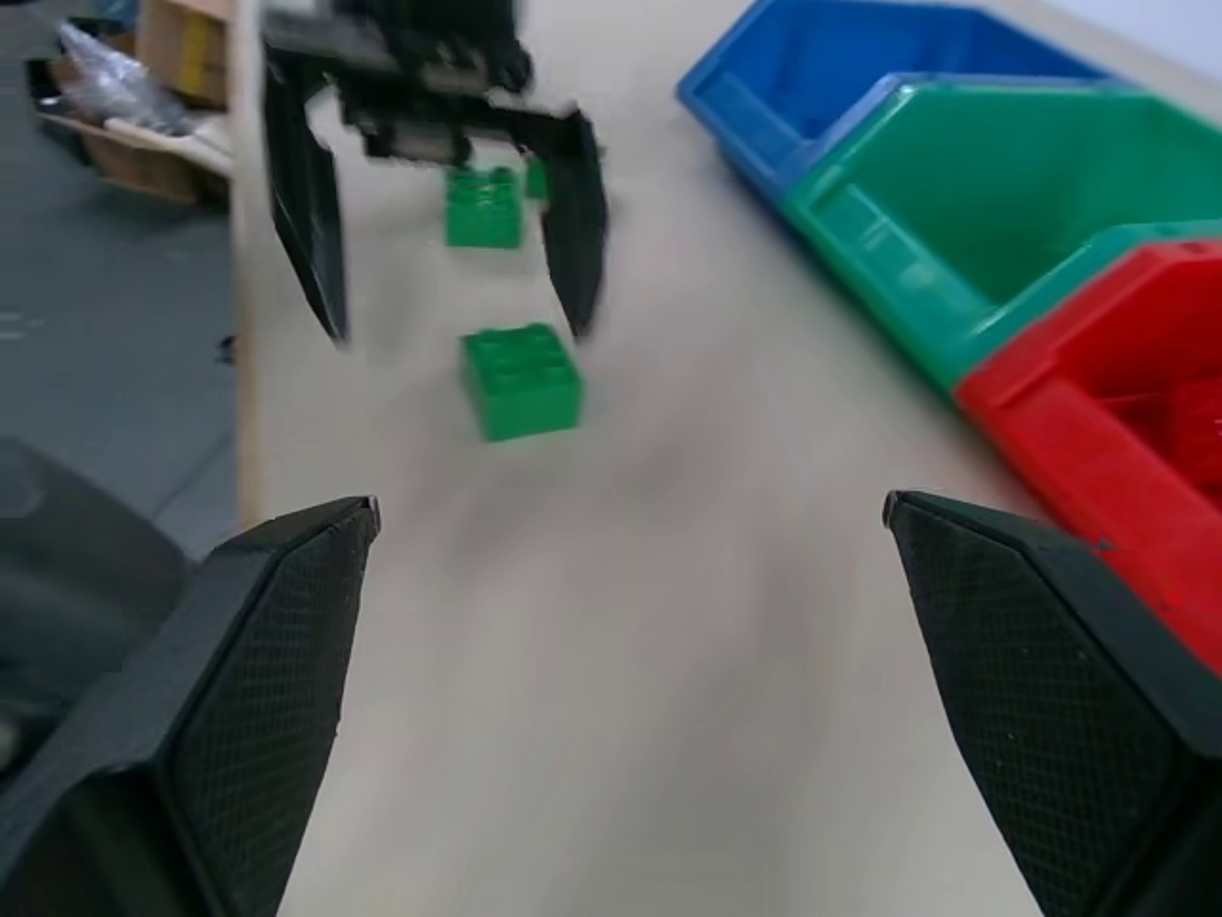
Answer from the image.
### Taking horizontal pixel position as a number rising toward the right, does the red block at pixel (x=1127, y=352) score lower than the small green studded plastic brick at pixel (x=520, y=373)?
no

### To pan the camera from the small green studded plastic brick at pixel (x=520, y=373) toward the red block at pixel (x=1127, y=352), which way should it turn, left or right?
right

